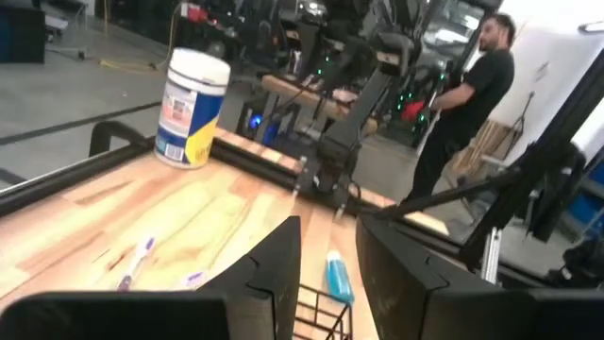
(1) Next: the spot at pixel (259, 103) or the person seen at (467, 90), which is closer to the camera? Answer in a sentence.
Solution: Looking at the spot at pixel (259, 103) and the person seen at (467, 90), the camera sits closer to the person seen at (467, 90).
(2) Next: the spot at pixel (33, 234) or the spot at pixel (373, 263), which is closer to the camera? Answer in a sentence.
Solution: Looking at the spot at pixel (33, 234) and the spot at pixel (373, 263), the camera sits closer to the spot at pixel (373, 263).
(3) Next: the spot at pixel (311, 265) or the spot at pixel (143, 157), which is closer to the camera? Answer in a sentence.
Solution: Looking at the spot at pixel (311, 265) and the spot at pixel (143, 157), the camera sits closer to the spot at pixel (311, 265).
(4) Next: the spot at pixel (372, 201) or the spot at pixel (576, 40), which is closer to the camera? Answer in a sentence.
Solution: Looking at the spot at pixel (372, 201) and the spot at pixel (576, 40), the camera sits closer to the spot at pixel (372, 201).
(5) Can you measure the person seen at (467, 90) to the spot at pixel (311, 265)? Answer in a sentence.
Solution: The segment joining the person seen at (467, 90) and the spot at pixel (311, 265) has a length of 73.4 inches.
(6) Measure the spot at pixel (372, 201) to the spot at pixel (33, 234), straight line. Answer in a sentence.
Solution: The distance of the spot at pixel (372, 201) from the spot at pixel (33, 234) is about 25.5 inches.
(7) Say how far the spot at pixel (259, 103) is from the spot at pixel (143, 157). Answer in a sentence.
Solution: A straight line from the spot at pixel (259, 103) to the spot at pixel (143, 157) would be 80.9 inches long.
